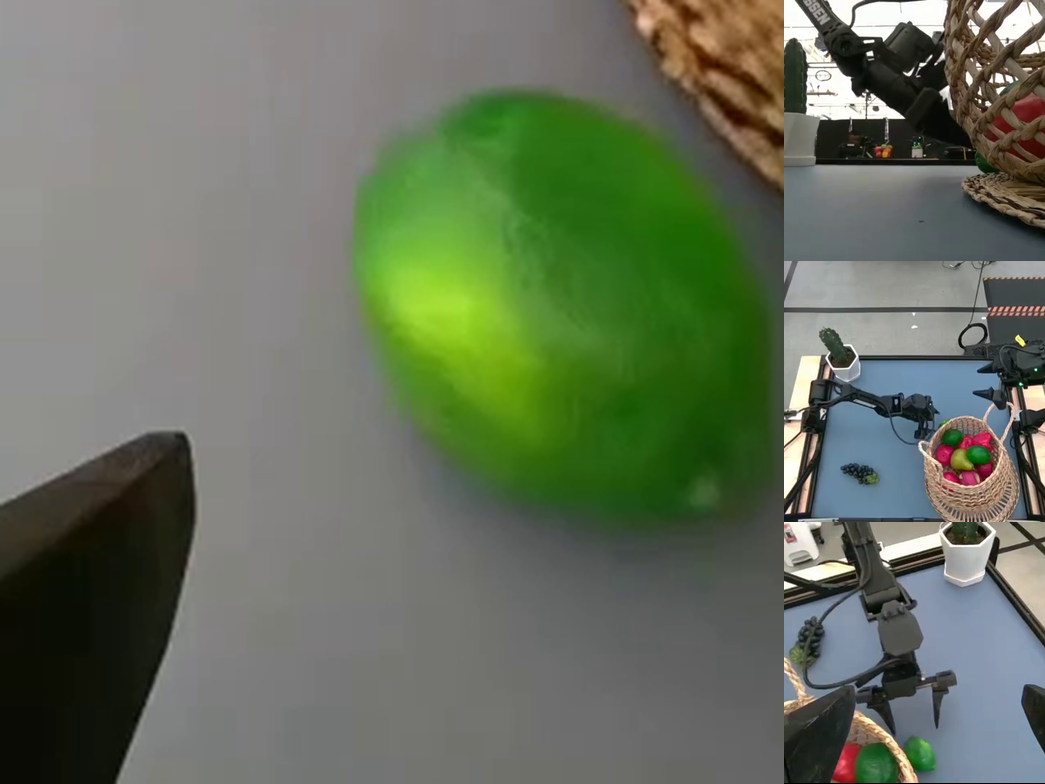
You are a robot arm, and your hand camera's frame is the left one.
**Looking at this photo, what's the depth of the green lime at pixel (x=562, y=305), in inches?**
Roughly 4.9 in

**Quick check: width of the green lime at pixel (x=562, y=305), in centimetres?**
Roughly 5.1 cm

